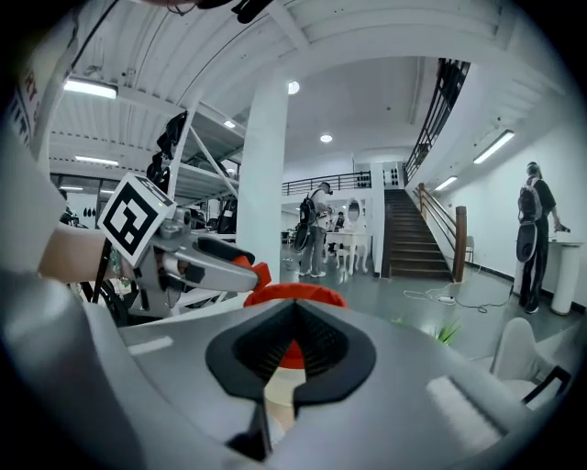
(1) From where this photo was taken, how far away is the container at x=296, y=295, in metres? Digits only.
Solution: 0.305
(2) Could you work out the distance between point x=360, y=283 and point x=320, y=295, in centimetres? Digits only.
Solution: 205.7
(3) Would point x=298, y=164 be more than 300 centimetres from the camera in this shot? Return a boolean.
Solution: true
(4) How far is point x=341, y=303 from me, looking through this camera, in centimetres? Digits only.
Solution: 22.7
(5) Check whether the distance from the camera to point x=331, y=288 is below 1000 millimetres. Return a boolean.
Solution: false
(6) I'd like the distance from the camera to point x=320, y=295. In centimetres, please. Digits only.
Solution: 28.8
